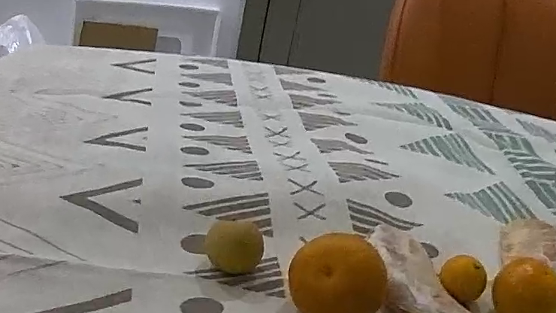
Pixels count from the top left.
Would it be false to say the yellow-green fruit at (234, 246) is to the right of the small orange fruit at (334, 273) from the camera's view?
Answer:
Yes
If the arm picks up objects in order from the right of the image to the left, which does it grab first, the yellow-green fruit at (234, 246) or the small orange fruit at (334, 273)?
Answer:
The small orange fruit
